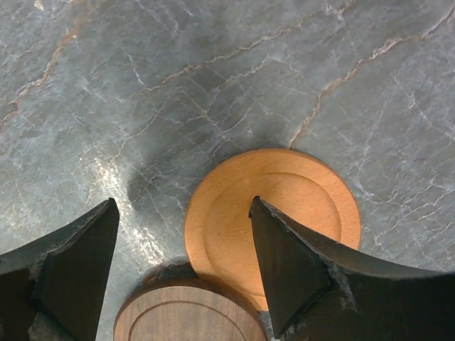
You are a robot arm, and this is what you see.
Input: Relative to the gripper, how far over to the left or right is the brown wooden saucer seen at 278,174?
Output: About 4.6 cm to the right, I think.
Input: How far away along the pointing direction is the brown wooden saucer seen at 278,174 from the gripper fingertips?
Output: Looks like 1.3 cm.
